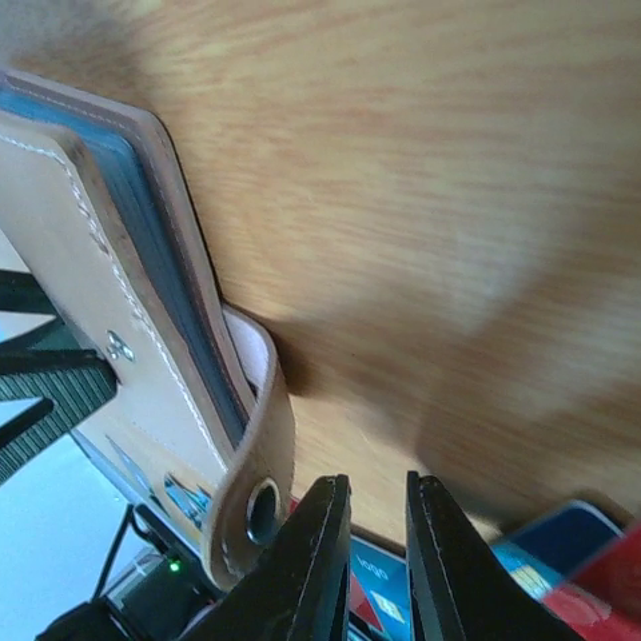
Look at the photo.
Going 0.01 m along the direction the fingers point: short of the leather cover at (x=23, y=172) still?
yes
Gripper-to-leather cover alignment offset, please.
0.062 m to the left and 0.055 m up
